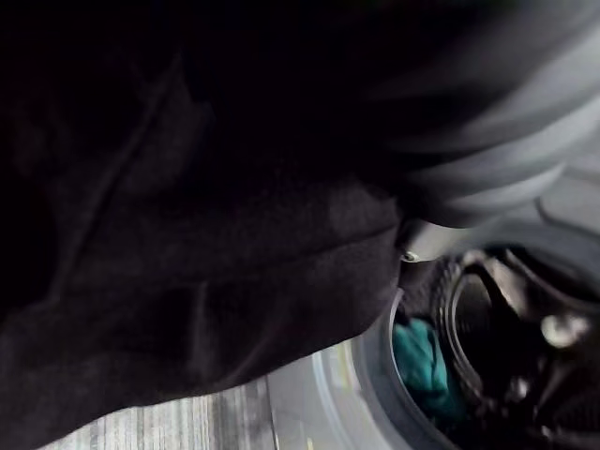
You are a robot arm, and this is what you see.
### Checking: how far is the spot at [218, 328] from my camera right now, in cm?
8.9

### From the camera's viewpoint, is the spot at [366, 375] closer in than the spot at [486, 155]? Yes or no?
No.

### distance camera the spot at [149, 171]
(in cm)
7.3

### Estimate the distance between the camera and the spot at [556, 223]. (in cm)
30.5

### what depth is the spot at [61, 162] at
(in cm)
7.3

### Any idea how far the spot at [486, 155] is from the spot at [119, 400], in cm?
12.2

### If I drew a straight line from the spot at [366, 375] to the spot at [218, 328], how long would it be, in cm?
43.6

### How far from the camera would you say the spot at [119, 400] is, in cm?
8.9

